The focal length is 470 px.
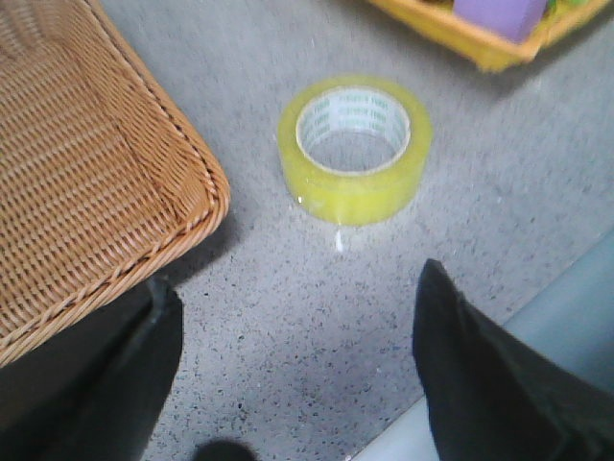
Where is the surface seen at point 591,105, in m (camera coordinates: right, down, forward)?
(0.233, -0.085, 0.390)

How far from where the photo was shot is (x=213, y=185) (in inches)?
11.64

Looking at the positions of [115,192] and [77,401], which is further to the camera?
[115,192]

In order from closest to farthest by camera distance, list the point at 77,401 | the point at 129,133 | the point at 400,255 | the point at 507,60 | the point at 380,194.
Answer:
the point at 77,401 → the point at 380,194 → the point at 400,255 → the point at 507,60 → the point at 129,133

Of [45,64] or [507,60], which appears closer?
[507,60]

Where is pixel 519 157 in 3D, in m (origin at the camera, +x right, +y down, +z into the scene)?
(0.165, -0.041, 0.370)

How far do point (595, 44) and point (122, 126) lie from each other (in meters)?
0.42

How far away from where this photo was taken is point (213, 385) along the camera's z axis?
0.990 feet

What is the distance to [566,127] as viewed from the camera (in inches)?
14.98

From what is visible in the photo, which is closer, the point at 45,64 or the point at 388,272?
the point at 388,272

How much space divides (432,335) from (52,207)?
34.1 centimetres

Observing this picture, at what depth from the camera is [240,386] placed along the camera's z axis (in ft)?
0.98

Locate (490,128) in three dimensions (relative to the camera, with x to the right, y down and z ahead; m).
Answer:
(0.149, -0.066, 0.386)

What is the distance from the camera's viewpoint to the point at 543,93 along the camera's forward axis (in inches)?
15.75

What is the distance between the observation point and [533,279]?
0.32m

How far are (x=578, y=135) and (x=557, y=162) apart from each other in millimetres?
33

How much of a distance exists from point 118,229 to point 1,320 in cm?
9.4

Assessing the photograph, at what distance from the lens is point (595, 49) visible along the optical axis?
1.383 feet

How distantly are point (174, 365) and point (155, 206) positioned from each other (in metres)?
0.27

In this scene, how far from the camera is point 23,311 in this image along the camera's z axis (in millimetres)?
321

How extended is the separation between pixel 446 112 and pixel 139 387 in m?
0.36

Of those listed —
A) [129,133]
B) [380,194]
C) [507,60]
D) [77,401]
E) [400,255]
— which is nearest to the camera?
[77,401]

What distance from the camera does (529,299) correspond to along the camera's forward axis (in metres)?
0.31
